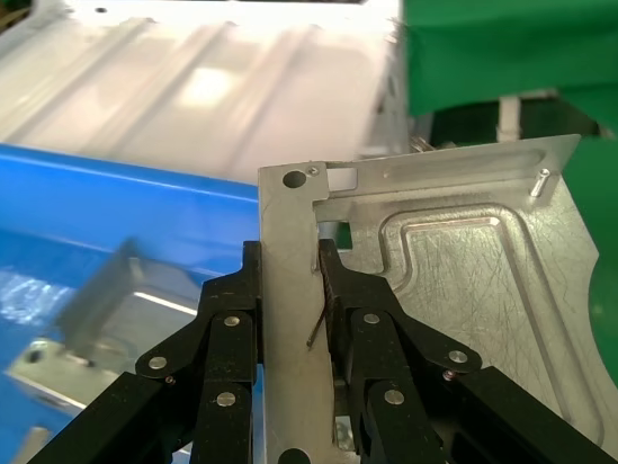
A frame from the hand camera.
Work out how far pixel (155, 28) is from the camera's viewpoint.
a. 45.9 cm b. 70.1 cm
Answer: b. 70.1 cm
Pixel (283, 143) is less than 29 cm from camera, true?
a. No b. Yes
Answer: a. No
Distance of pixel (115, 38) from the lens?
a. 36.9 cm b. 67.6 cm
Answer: b. 67.6 cm
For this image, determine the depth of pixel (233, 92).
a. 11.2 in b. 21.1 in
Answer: b. 21.1 in
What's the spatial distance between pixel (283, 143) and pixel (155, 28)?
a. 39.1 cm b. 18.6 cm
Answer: a. 39.1 cm
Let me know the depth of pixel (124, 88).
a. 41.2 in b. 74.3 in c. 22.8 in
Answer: c. 22.8 in
